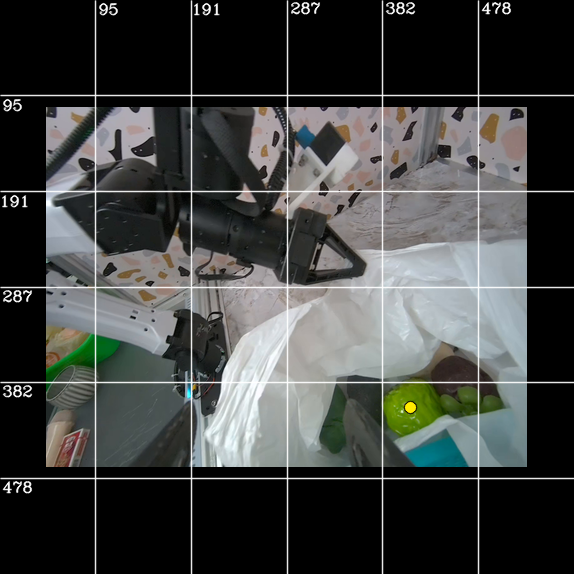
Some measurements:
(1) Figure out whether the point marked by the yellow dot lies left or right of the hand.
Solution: Right.
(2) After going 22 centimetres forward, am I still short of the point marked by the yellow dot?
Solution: No.
